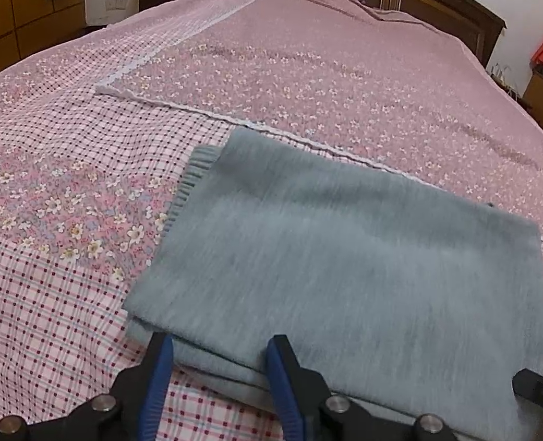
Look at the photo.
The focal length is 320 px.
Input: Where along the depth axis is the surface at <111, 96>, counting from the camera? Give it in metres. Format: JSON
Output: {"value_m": 0.252}
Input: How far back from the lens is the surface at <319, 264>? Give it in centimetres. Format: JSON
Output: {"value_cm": 16.7}
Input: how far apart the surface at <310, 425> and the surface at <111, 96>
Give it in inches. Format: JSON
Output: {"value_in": 11.5}
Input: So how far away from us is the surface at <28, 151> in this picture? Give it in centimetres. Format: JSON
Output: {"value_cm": 19.2}
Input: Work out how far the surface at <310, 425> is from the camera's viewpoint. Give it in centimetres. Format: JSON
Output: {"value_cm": 7.3}
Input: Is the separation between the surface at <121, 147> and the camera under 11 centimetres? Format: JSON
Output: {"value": false}
